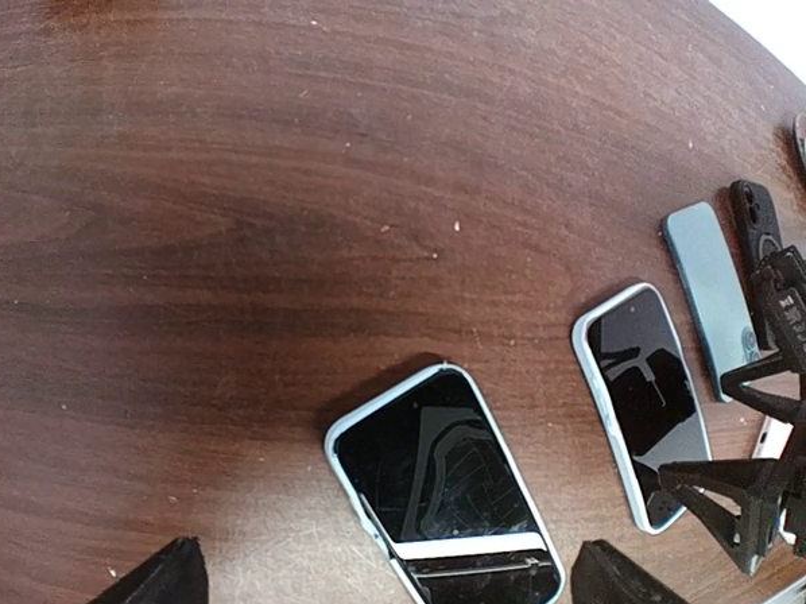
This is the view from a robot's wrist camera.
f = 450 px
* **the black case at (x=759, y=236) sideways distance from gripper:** 12.6 inches right
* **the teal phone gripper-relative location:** 8.7 inches right; 1.7 inches up; 8.8 inches forward
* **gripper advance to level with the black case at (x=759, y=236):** 9.7 inches
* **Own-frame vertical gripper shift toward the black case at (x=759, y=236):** up
